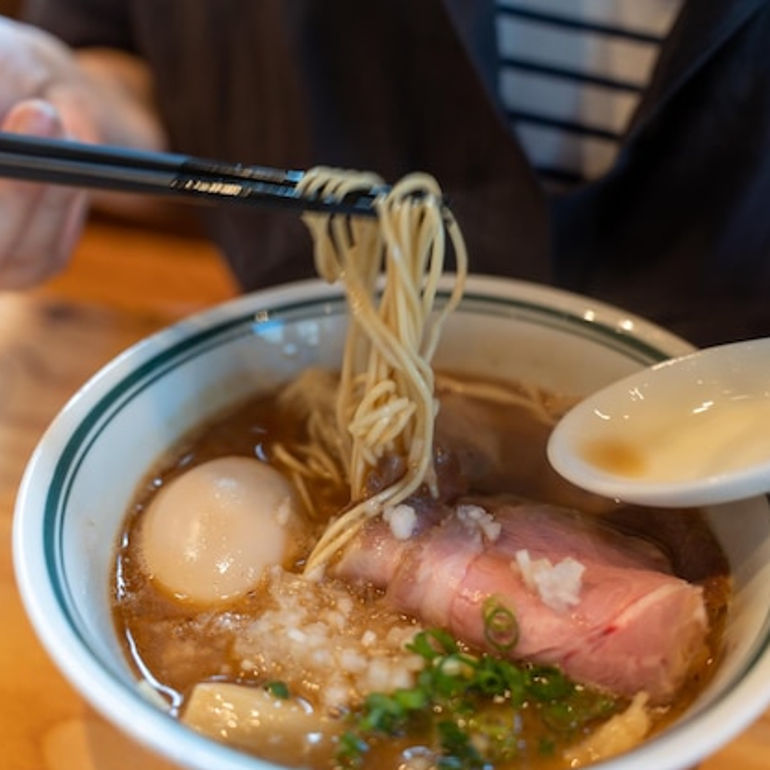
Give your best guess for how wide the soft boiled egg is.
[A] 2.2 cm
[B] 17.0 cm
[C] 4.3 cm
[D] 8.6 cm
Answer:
[C] 4.3 cm
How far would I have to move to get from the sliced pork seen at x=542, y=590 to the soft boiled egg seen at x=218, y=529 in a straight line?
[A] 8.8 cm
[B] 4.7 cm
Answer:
[A] 8.8 cm
